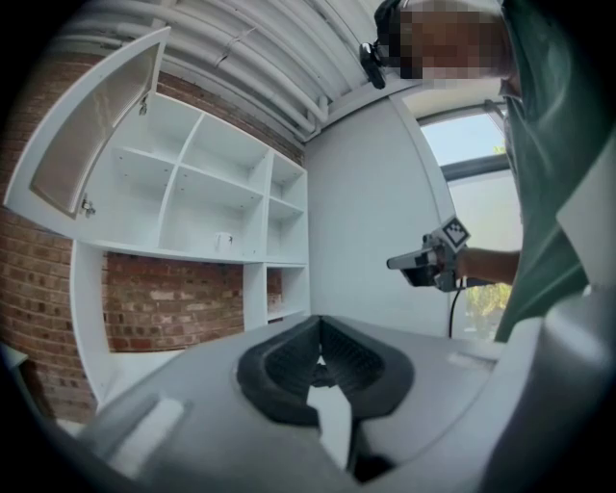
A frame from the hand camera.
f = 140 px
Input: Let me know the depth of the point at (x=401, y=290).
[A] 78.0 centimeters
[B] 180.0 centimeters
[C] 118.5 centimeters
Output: A
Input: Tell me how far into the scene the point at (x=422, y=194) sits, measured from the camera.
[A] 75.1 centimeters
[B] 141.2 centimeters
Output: A
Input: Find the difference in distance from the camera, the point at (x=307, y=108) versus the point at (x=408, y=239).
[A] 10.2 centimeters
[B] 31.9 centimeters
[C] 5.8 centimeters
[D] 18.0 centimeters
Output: D
